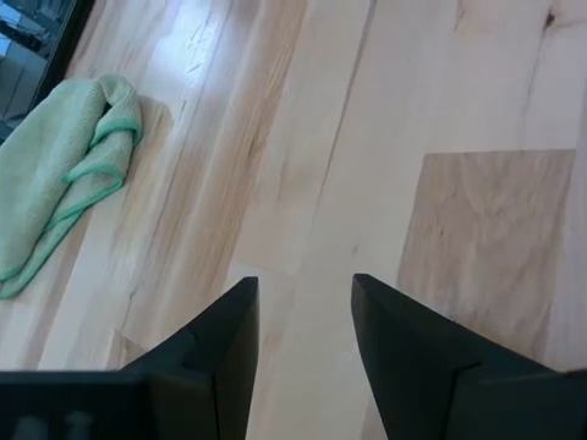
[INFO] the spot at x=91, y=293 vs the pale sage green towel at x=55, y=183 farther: The pale sage green towel at x=55, y=183.
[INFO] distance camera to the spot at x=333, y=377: 0.145 meters.
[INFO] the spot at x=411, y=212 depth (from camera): 0.148 meters.
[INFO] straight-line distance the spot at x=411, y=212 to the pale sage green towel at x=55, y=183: 0.301 meters.
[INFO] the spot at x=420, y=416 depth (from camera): 0.070 meters.
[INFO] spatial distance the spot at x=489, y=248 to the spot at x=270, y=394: 0.098 meters.
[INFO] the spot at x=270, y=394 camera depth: 0.159 meters.
